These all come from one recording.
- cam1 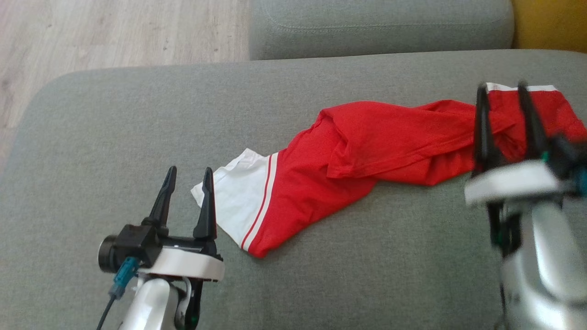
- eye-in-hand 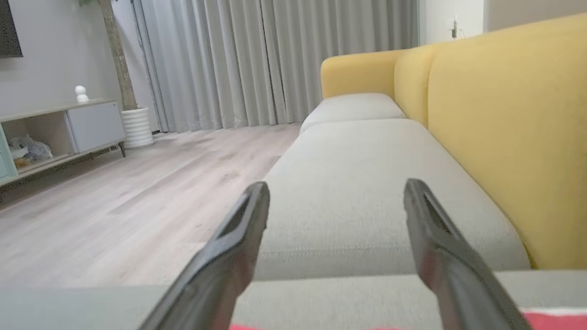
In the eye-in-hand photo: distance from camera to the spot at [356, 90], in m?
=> The camera sees the spot at [356, 90] at a depth of 2.68 metres.
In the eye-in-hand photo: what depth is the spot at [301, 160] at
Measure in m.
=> From where the picture was taken, the spot at [301, 160] is about 0.96 metres away.
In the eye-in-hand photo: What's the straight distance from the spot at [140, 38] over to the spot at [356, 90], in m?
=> The spot at [140, 38] and the spot at [356, 90] are 2.50 metres apart.
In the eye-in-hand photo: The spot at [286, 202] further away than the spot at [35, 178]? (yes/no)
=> no
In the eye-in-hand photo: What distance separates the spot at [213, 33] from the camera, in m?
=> Looking through the camera, the spot at [213, 33] is about 3.60 metres away.
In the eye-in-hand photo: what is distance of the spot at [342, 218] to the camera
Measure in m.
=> Measured from the camera, the spot at [342, 218] is 0.60 metres away.
